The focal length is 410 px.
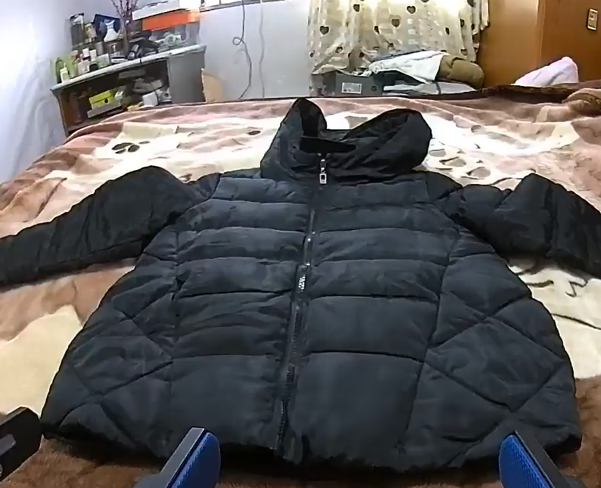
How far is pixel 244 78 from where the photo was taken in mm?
2187

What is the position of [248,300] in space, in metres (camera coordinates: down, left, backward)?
(0.057, 0.054, -0.423)

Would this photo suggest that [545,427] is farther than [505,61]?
No

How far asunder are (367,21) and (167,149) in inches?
56.60

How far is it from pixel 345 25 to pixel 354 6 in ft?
0.38

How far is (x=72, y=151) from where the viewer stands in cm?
104.4

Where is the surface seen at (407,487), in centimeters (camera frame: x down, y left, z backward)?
(17.6, -7.5, -25.8)

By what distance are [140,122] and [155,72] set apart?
797 mm

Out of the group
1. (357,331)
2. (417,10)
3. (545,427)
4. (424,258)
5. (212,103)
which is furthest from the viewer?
(417,10)

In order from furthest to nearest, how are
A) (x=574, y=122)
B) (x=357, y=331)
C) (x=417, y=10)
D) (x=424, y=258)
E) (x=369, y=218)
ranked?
(x=417, y=10), (x=574, y=122), (x=369, y=218), (x=424, y=258), (x=357, y=331)

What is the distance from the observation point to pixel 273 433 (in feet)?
0.92

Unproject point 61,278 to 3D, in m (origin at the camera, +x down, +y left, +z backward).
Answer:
(0.033, 0.365, -0.559)

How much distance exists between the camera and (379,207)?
1.949 ft

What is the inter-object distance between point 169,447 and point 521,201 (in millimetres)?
531

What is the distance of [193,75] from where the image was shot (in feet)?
6.64

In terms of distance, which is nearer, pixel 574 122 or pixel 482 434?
pixel 482 434

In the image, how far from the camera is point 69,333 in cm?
45.4

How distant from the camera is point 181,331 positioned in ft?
1.33

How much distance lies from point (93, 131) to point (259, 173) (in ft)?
2.80

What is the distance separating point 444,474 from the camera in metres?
0.26

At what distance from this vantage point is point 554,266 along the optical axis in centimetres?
48.5

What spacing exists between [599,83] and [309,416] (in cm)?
133.1

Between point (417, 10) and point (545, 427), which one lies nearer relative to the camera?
point (545, 427)
